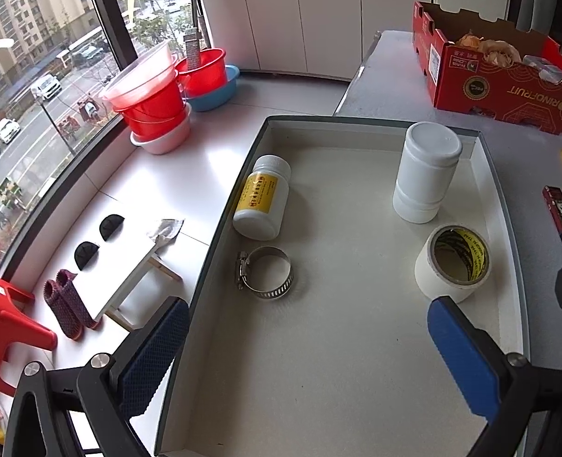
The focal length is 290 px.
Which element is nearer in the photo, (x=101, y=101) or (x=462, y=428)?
(x=462, y=428)

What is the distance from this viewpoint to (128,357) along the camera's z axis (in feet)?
0.24

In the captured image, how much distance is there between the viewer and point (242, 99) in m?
1.35

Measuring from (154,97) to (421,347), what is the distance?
121.2 centimetres

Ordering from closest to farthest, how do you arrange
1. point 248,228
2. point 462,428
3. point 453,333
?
point 453,333
point 462,428
point 248,228

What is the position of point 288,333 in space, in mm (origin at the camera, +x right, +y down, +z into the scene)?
(4, 68, 176)

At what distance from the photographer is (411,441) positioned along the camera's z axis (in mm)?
122

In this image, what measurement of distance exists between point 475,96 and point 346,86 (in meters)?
1.17

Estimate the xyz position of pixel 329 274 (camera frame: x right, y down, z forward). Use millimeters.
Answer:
(33, 32, 193)

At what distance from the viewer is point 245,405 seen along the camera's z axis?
153mm

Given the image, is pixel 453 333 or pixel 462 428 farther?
pixel 462 428

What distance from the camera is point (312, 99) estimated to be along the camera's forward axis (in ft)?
4.10

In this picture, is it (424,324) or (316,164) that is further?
(316,164)

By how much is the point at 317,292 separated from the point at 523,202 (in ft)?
0.70

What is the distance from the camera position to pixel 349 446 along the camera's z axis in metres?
0.13

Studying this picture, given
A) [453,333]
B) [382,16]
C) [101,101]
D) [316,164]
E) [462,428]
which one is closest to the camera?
[453,333]

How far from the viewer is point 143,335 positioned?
8.4cm

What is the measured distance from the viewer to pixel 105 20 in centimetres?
85.9

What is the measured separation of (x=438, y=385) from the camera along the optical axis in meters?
0.14

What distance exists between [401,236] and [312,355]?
107 mm

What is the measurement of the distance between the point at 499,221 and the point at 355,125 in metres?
0.15

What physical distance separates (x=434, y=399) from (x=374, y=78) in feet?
1.24

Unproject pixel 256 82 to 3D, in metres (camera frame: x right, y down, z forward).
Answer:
(-0.152, -0.803, 1.432)
